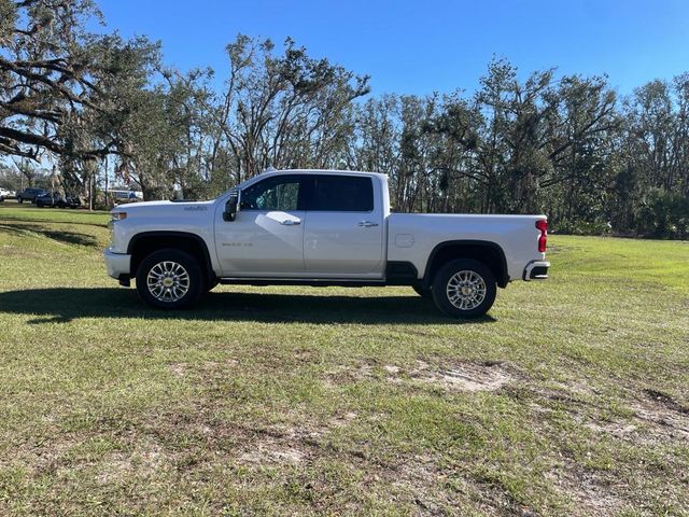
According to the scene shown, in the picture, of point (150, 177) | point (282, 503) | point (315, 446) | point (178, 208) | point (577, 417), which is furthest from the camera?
point (150, 177)

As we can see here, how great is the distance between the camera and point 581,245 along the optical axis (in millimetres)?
24625

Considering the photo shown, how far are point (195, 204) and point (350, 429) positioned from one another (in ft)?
15.6

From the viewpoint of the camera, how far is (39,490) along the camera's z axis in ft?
9.36

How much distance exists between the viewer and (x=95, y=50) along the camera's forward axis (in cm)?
1744

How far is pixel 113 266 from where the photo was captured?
7.44 m

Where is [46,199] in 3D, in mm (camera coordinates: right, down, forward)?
(-28621, -5641, 52625)

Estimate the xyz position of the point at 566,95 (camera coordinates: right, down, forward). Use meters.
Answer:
(17.40, -12.77, 42.84)

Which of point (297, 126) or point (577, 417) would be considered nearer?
point (577, 417)

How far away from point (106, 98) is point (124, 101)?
607 mm

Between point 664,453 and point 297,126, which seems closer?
point 664,453

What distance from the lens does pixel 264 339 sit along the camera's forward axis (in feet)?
19.6

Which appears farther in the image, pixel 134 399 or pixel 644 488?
pixel 134 399

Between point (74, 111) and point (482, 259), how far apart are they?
16.1m

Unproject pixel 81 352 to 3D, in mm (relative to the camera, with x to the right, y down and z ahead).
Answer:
(-2508, 898, 5215)

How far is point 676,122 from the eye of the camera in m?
55.8

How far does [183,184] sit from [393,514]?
2596cm

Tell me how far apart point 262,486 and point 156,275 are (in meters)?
4.97

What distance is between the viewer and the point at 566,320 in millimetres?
7840

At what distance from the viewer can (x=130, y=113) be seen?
17625 mm

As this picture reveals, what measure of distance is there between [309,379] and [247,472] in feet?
5.24

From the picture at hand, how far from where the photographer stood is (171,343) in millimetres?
5707

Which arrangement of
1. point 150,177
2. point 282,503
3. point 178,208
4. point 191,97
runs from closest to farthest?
point 282,503, point 178,208, point 150,177, point 191,97
